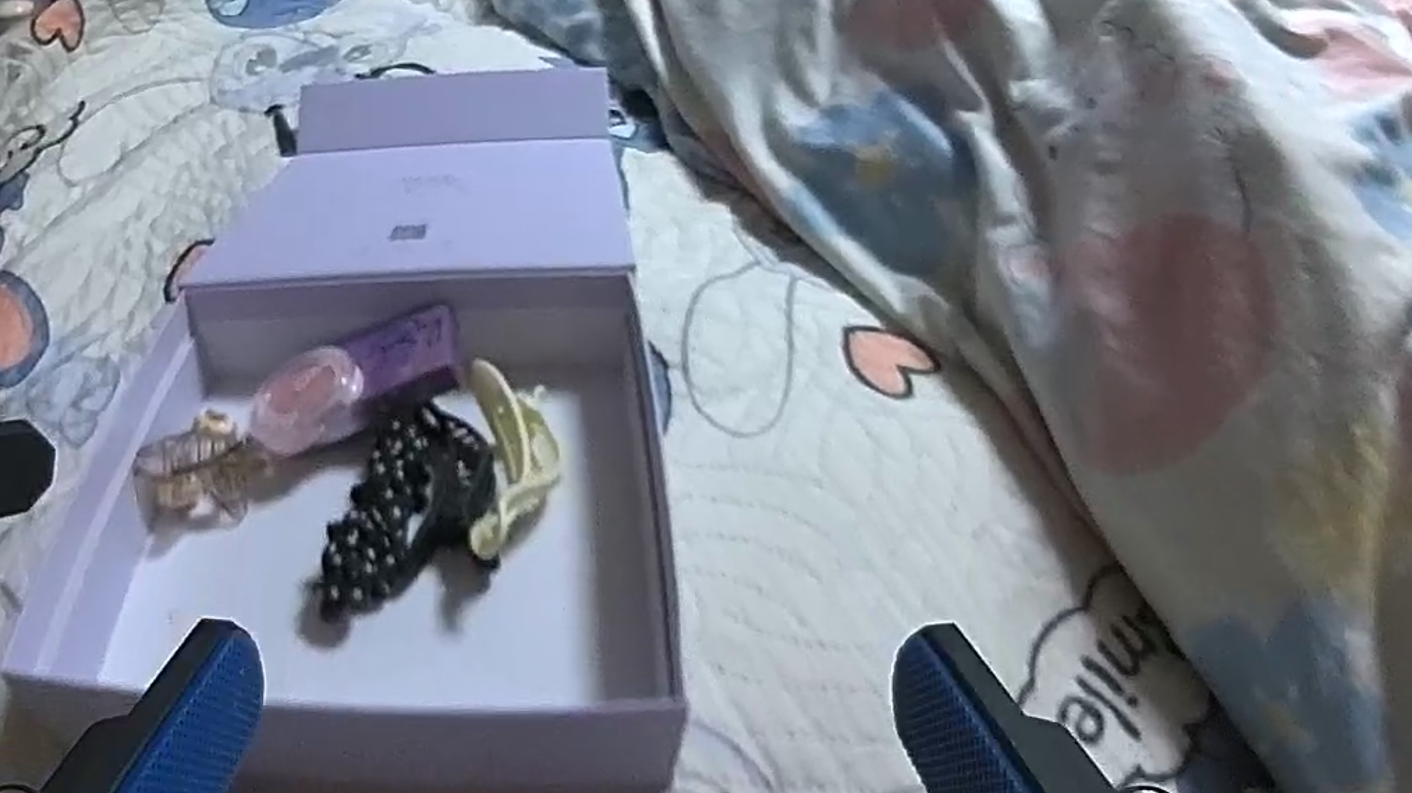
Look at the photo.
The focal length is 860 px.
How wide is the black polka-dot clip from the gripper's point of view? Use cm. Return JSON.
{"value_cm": 4.3}

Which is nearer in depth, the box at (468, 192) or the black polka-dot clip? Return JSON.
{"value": "black polka-dot clip"}

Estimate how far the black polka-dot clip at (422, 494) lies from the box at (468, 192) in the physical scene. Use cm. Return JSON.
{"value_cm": 20.4}

